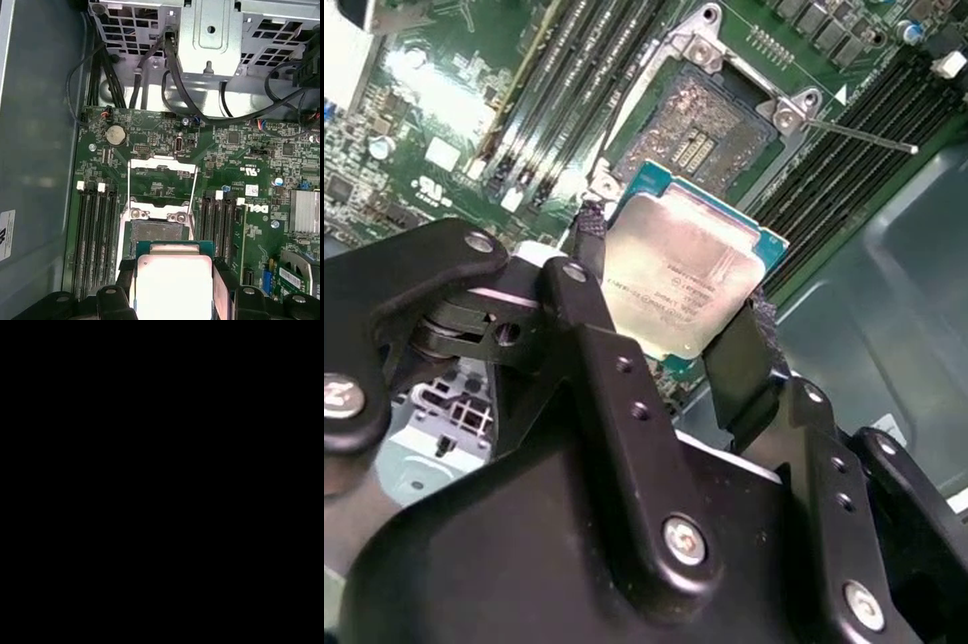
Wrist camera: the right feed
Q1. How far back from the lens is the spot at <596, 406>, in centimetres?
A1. 7.6cm

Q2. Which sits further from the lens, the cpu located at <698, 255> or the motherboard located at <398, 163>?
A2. The motherboard

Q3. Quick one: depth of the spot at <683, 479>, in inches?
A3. 2.8in

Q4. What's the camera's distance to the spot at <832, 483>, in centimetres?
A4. 8.9cm

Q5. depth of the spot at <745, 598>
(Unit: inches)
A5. 2.7in

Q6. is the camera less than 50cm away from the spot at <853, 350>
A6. Yes

